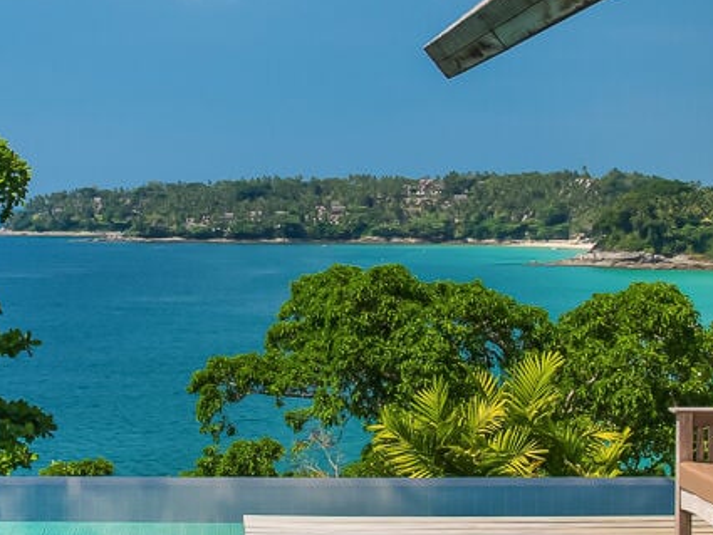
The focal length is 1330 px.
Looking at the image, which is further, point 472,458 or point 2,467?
point 2,467

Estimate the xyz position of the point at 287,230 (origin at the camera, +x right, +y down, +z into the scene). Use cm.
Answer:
(-234, -125, 4467)

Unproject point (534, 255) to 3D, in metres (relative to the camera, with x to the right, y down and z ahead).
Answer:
(4.71, -0.35, 36.90)

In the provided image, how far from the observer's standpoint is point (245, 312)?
5926 cm

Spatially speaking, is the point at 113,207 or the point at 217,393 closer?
the point at 217,393

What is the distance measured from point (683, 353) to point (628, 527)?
11.2m

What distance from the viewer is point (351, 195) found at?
4254cm

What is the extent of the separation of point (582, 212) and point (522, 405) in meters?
28.0

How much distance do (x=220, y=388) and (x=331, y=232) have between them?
24.8 m

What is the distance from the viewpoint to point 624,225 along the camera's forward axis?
1275 inches

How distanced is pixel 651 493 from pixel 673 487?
112mm

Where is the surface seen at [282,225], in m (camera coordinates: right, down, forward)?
(-2.52, -1.42, 44.80)

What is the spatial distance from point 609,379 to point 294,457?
409 cm

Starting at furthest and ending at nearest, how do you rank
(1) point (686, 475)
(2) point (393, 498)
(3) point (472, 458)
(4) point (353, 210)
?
(4) point (353, 210) > (3) point (472, 458) > (2) point (393, 498) > (1) point (686, 475)

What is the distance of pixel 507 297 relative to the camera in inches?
677

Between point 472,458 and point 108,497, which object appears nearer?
point 108,497

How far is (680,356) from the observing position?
17138 millimetres

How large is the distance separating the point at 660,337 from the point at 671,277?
45.3ft

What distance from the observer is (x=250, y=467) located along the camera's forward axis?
651 inches

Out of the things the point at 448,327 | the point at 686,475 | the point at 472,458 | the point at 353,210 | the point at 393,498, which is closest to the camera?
the point at 686,475

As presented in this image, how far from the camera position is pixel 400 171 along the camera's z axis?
4452cm

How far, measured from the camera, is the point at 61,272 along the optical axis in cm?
7715

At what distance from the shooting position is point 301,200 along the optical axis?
43.6m
